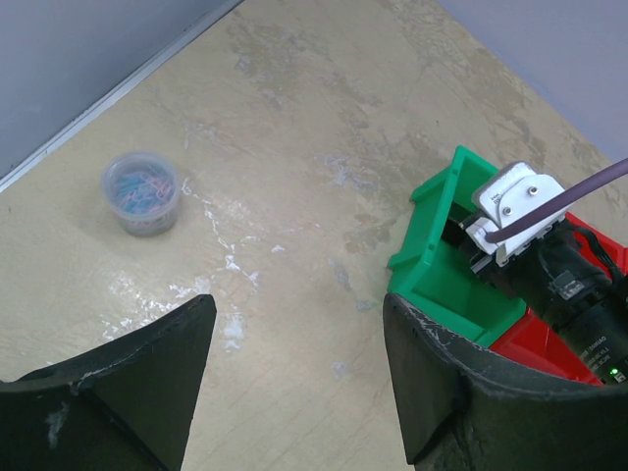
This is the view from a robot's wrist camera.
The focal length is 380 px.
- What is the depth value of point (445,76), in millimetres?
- The depth is 532 millimetres.
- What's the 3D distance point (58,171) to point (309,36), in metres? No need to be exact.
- The distance is about 0.32 metres.
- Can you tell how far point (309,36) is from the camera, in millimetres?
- Somewhere near 473 millimetres.
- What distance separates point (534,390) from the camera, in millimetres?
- The camera is 56 millimetres from point (534,390).
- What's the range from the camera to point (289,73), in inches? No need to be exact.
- 18 inches or so.
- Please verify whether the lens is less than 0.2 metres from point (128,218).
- Nope
